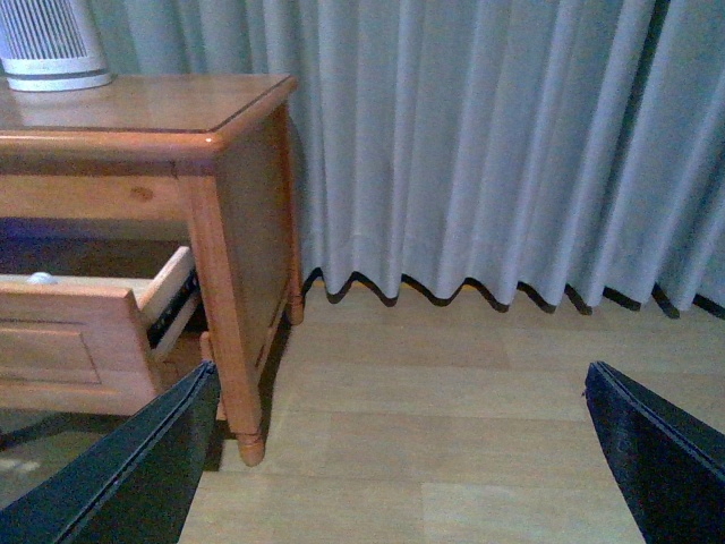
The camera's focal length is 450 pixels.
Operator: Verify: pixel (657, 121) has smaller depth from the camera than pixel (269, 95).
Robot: No.
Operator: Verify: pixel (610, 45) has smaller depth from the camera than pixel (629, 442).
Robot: No.
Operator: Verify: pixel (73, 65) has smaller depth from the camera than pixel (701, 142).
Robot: Yes.
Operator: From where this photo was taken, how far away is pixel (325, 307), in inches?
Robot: 41.7
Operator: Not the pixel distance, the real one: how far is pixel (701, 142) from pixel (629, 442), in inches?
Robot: 37.7
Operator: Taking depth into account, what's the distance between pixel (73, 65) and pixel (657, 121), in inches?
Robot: 38.8
